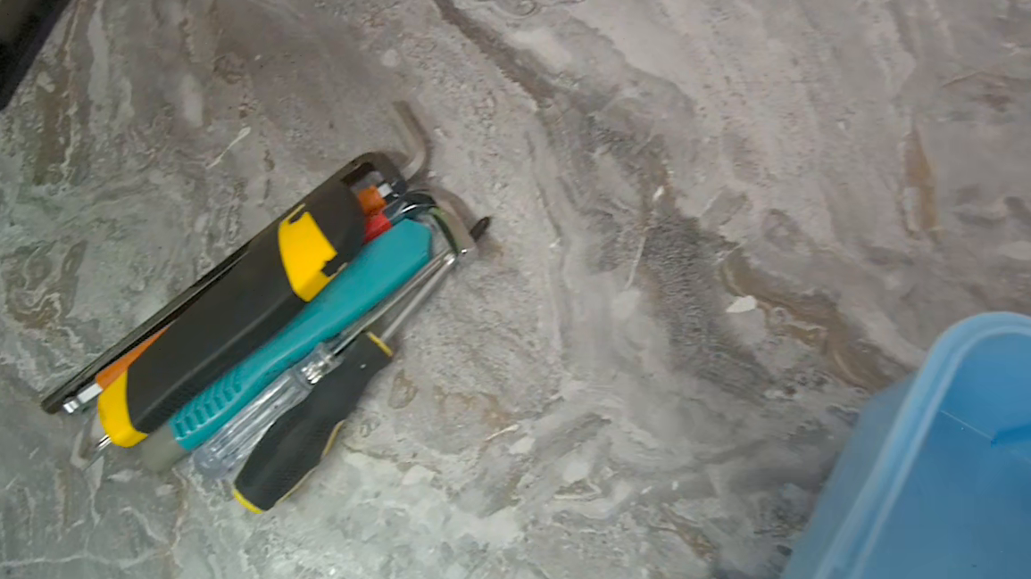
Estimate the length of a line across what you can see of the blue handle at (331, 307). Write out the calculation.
True size: about 14.4 cm
Endpoints: (175, 436), (429, 228)
Size in the image = sqrt((429 - 175)^2 + (436 - 228)^2) = 328 px
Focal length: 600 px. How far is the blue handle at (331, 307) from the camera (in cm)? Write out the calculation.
Depth = focal length * true size / size in the image = 600 * 14.4 / 328 = 26.3 cm
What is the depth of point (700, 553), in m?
0.24
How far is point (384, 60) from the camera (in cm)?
32.0
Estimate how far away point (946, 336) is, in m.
0.18
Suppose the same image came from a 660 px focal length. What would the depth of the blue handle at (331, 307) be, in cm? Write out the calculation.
Depth = focal length * true size / size in the image = 660 * 14.4 / 328 = 29.0 cm
